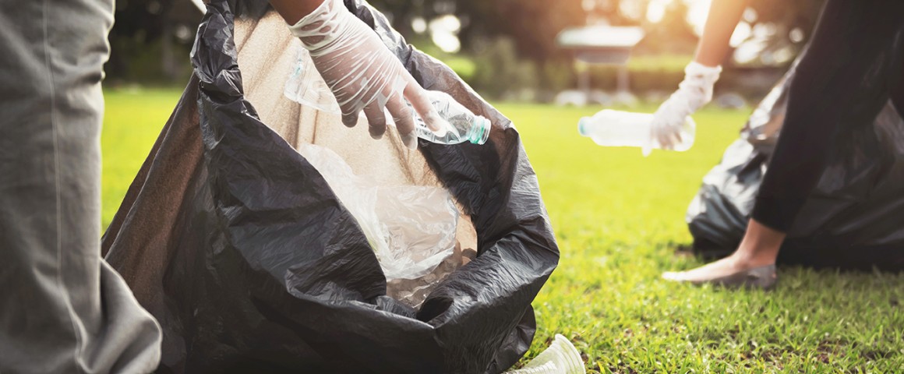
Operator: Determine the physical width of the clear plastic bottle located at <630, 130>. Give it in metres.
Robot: 0.060 metres
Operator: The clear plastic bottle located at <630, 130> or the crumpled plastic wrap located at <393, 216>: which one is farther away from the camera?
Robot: The clear plastic bottle
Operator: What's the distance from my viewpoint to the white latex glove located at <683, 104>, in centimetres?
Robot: 192.7 centimetres
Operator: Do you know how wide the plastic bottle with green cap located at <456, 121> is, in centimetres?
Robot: 5.7 centimetres
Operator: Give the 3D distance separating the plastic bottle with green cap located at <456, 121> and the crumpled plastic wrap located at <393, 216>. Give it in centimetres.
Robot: 16.7 centimetres
